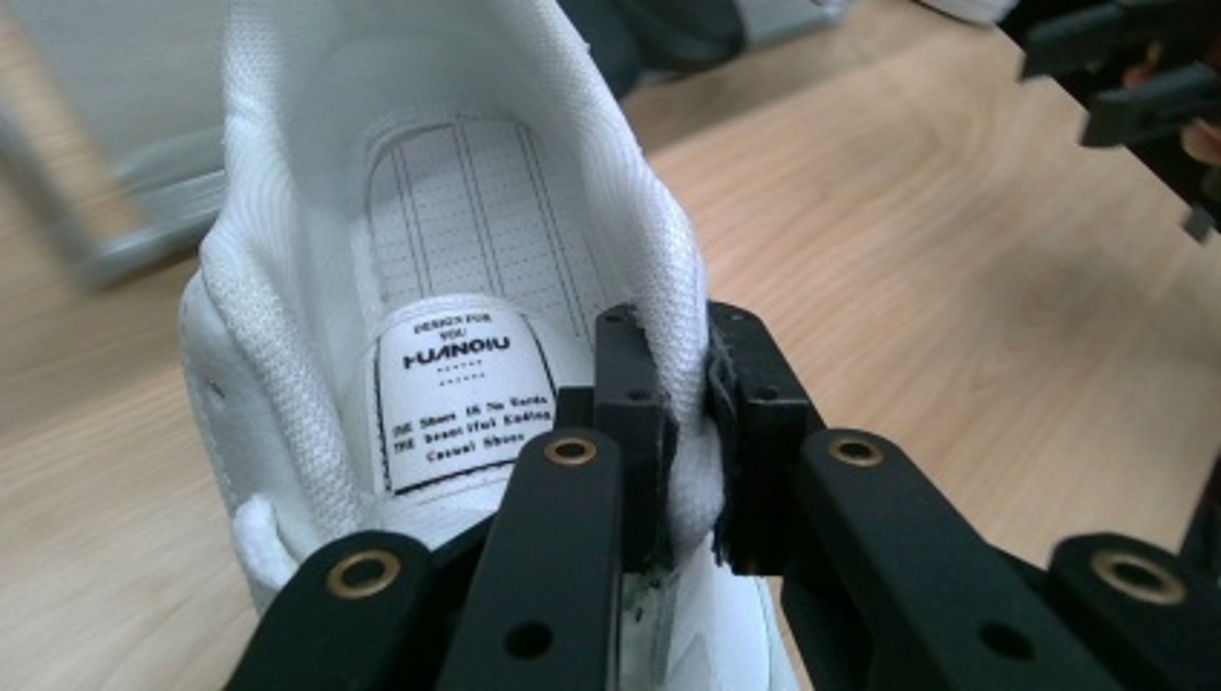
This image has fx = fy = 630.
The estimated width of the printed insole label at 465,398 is 36 mm.
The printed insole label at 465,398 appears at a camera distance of 121 mm.
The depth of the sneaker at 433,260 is 157 mm.
